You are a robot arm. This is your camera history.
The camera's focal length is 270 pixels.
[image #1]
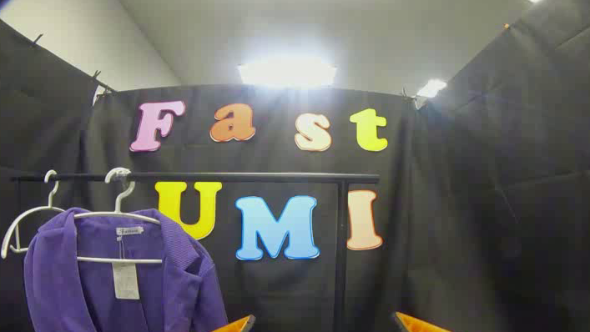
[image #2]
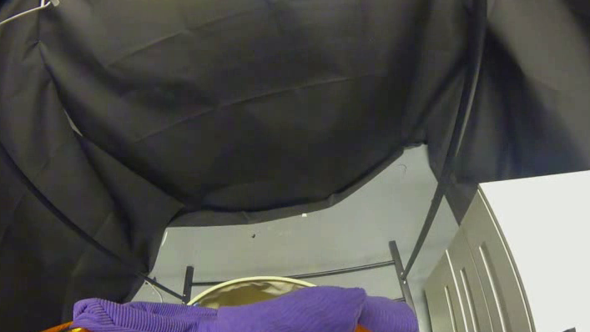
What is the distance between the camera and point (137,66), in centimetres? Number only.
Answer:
71.7
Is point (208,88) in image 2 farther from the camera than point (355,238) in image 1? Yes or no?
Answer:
no
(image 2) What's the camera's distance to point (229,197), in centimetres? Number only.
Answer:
102.0
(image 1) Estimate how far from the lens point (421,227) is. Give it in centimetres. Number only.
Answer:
94.8
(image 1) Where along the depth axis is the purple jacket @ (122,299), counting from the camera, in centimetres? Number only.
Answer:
36.1
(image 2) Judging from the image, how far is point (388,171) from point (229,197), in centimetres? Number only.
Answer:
65.8
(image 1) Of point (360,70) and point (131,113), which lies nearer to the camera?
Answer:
point (131,113)
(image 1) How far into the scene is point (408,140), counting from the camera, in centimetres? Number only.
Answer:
122.1
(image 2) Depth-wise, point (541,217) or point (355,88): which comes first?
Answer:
point (541,217)
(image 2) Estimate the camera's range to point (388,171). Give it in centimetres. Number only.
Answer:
106.7
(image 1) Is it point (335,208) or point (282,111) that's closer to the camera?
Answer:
point (335,208)
